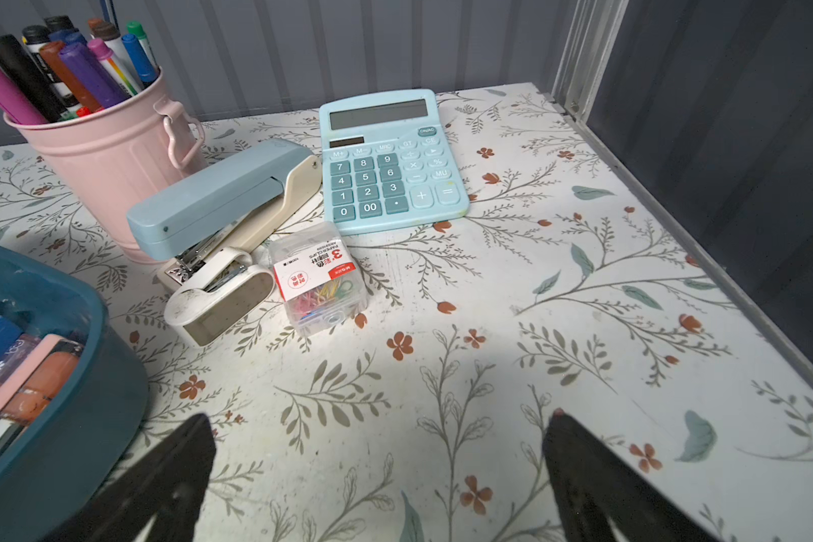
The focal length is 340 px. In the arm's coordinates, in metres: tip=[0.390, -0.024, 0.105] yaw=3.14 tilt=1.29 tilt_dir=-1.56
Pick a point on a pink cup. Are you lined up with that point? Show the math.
Pink cup: at (118, 152)
Spot straight below the gripper: (398, 513)
Gap right in the image ≈ -0.174 m
Gap up in the image ≈ 0.161 m
Image right, in the arm's axes = (cos(yaw), sin(yaw)) = (cos(3.14), sin(3.14)) = (-1.000, 0.002)
Image up, in the arm's axes = (-sin(yaw), cos(yaw)) = (-0.002, -1.000)
Move = gap right * image right + gap up * image up = -0.174 * (-1.000, 0.002) + 0.161 * (-0.002, -1.000) = (0.174, -0.161) m
Goal = tip + move = (0.390, -0.024) + (0.174, -0.161) = (0.564, -0.185) m
Length of the move = sqrt(0.174^2 + (-0.161)^2) = 0.237 m
Lined up (within 0.02 m)? 0.237 >= 0.02, so no
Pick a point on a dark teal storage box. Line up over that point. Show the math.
Dark teal storage box: at (54, 466)
Spot straight below the gripper: (398, 513)
Gap right in the image ≈ -0.143 m
Gap up in the image ≈ 0.008 m
Image right, in the arm's axes = (cos(yaw), sin(yaw)) = (cos(3.14), sin(3.14)) = (-1.000, 0.002)
Image up, in the arm's axes = (-sin(yaw), cos(yaw)) = (-0.002, -1.000)
Move = gap right * image right + gap up * image up = -0.143 * (-1.000, 0.002) + 0.008 * (-0.002, -1.000) = (0.143, -0.008) m
Goal = tip + move = (0.390, -0.024) + (0.143, -0.008) = (0.533, -0.032) m
Length of the move = sqrt(0.143^2 + (-0.008)^2) = 0.143 m
Lined up before moving (within 0.02 m)? 0.143 >= 0.02, so no
